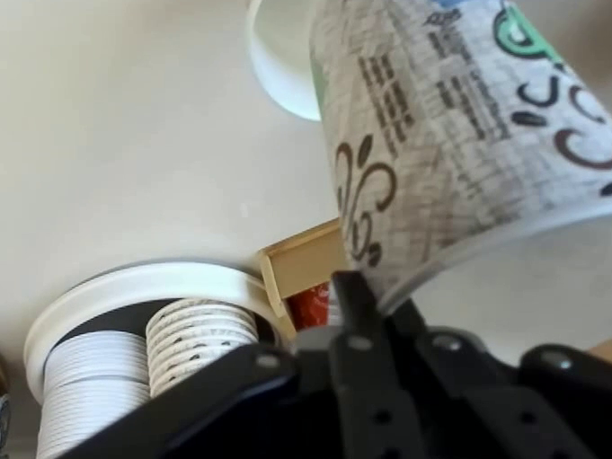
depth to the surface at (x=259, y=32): 252 mm.
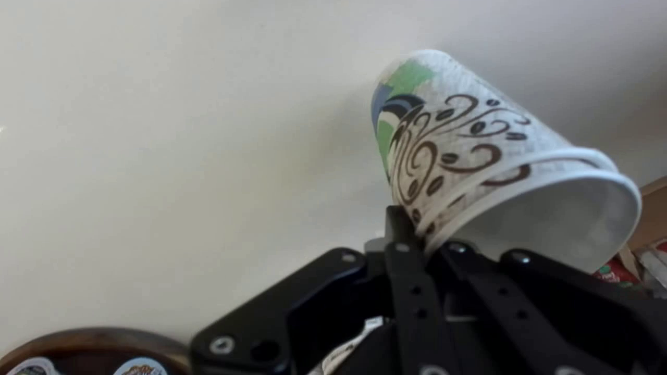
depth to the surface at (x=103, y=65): 214 mm.
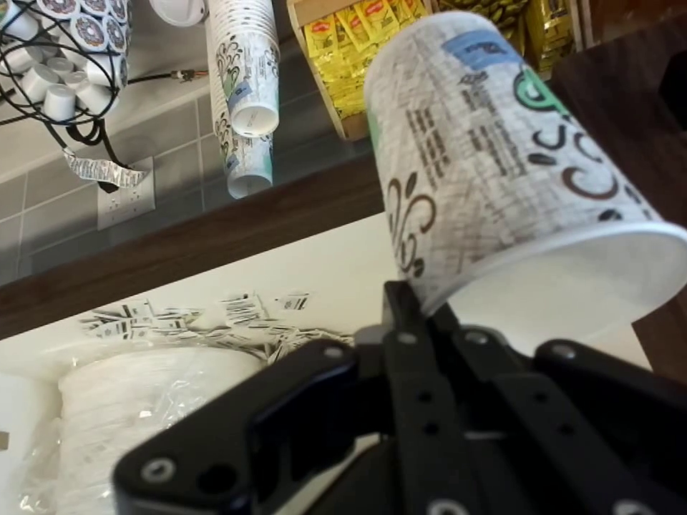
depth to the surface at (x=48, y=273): 465 mm.
